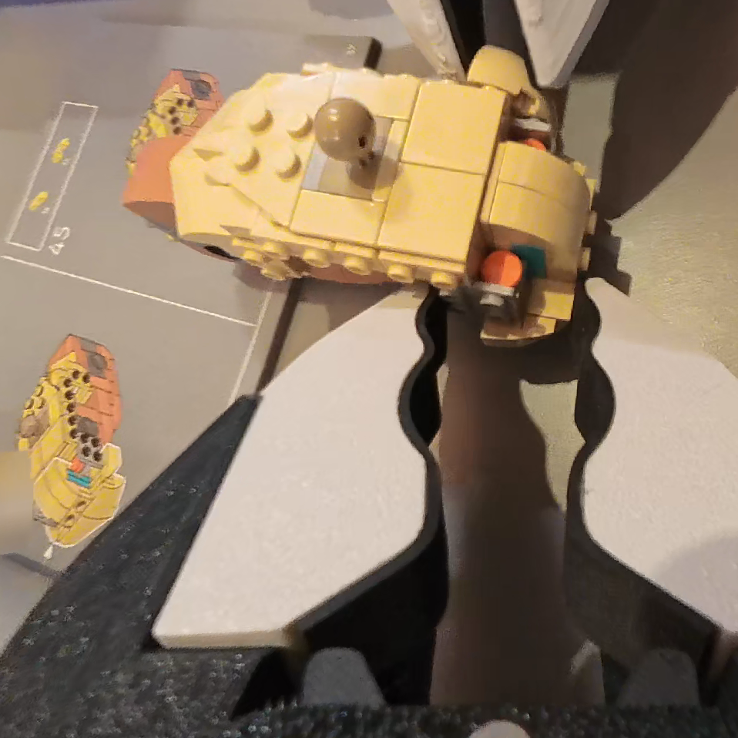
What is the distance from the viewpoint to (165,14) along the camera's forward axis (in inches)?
9.46

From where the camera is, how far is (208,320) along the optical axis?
20.0 centimetres

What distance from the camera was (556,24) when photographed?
10.3 centimetres

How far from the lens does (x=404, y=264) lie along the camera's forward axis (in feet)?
0.362

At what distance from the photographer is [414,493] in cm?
7.8

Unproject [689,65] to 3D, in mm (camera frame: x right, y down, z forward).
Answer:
(81, -78, 140)

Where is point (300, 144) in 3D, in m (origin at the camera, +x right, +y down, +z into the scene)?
(-0.011, -0.041, 0.117)

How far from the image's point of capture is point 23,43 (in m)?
0.277

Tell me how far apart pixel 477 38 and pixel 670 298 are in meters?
0.071

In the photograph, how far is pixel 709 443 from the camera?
0.077 meters

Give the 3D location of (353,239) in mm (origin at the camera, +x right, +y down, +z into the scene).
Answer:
(-1, -23, 111)

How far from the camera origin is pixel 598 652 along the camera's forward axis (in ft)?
0.427

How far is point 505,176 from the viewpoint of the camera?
0.107 metres
